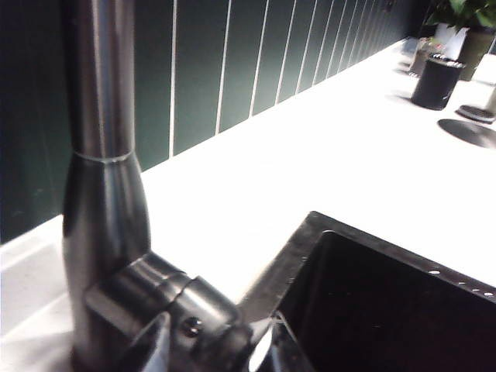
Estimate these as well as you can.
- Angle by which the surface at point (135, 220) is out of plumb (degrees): 9
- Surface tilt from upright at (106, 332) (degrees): 2
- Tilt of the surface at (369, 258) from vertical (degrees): 7
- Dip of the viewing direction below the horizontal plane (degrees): 32
